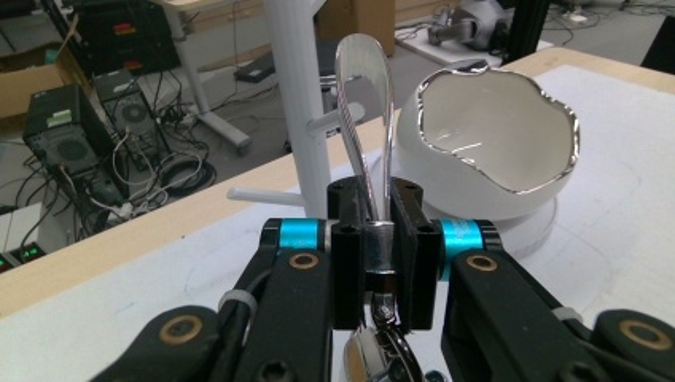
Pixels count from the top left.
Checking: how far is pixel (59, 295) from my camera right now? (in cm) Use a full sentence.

The distance from the camera to pixel (59, 295) is 27.6 cm.

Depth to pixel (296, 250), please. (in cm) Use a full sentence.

Pixel (296, 250) has a depth from the camera of 7.6 cm.

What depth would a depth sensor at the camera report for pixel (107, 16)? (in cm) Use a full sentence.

Seen from the camera, pixel (107, 16) lies at a depth of 203.9 cm.

